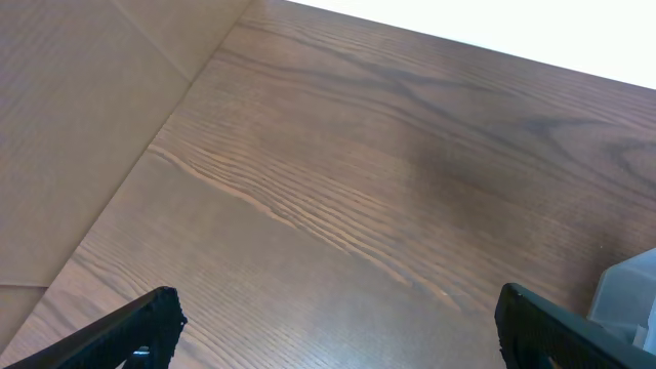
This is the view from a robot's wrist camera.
The vector from point [619, 183] to the container at [626, 297] has a length of 15.0 cm.
In camera coordinates, the container at [626, 297] has a depth of 29.5 cm.
Relative to the camera, point [124, 292] sits at a depth of 45.5 cm.
Straight-line distance, point [332, 144] to point [150, 23]: 31.0 cm.
The distance from point [124, 292] to point [186, 40] is 39.0 cm.
Comparing how far point [181, 218] and point [619, 183] are from the camera, the farther is point [181, 218].
